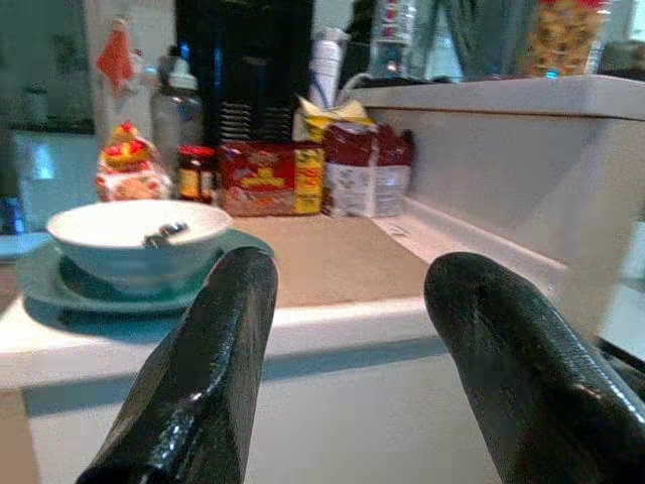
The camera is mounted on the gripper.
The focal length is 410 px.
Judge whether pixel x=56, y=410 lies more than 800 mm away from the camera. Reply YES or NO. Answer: NO
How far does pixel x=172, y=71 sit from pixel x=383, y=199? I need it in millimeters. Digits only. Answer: 434
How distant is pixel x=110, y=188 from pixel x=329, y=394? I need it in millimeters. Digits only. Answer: 442
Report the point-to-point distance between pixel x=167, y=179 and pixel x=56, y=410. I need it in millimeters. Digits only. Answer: 392
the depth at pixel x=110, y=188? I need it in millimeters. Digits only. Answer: 615
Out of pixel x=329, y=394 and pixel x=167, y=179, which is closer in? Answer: pixel x=329, y=394
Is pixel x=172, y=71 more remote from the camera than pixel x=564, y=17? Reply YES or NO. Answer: YES
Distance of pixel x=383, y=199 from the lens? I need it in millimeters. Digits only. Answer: 755
